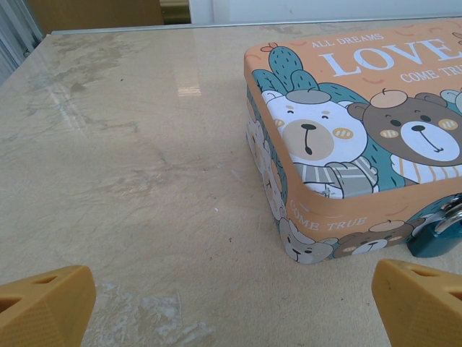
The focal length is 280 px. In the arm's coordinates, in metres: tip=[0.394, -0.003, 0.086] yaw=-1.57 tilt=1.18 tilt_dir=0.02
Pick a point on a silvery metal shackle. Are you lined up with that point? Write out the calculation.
Silvery metal shackle: at (450, 215)
Where the gripper would land, going straight down: (235, 327)
Offset right in the image ≈ 0.111 m
Offset up in the image ≈ 0.042 m
Image right, in the arm's axes = (cos(yaw), sin(yaw)) = (cos(-1.57), sin(-1.57)) = (0.001, -1.000)
Image up, in the arm's axes = (-sin(yaw), cos(yaw)) = (1.000, 0.001)
Move = offset right × image right + offset up × image up = 0.111 × (0.001, -1.000) + 0.042 × (1.000, 0.001) = (0.042, -0.111) m
Target = tip + move = (0.394, -0.003) + (0.042, -0.111) = (0.436, -0.114) m
Length of the move = √(0.042² + (-0.111)²) = 0.119 m
Lined up (within 0.02 m)? 0.119 ≥ 0.02, so no
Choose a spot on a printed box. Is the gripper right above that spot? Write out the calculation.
Printed box: at (346, 130)
Where the gripper would land, going straight down: (235, 327)
Offset right in the image ≈ 0.055 m
Offset up in the image ≈ 0.067 m
Image right, in the arm's axes = (cos(yaw), sin(yaw)) = (cos(-1.57), sin(-1.57)) = (0.001, -1.000)
Image up, in the arm's axes = (-sin(yaw), cos(yaw)) = (1.000, 0.001)
Move = offset right × image right + offset up × image up = 0.055 × (0.001, -1.000) + 0.067 × (1.000, 0.001) = (0.067, -0.055) m
Target = tip + move = (0.394, -0.003) + (0.067, -0.055) = (0.461, -0.058) m
Length of the move = √(0.067² + (-0.055)²) = 0.087 m
Lined up (within 0.02 m)? 0.087 ≥ 0.02, so no
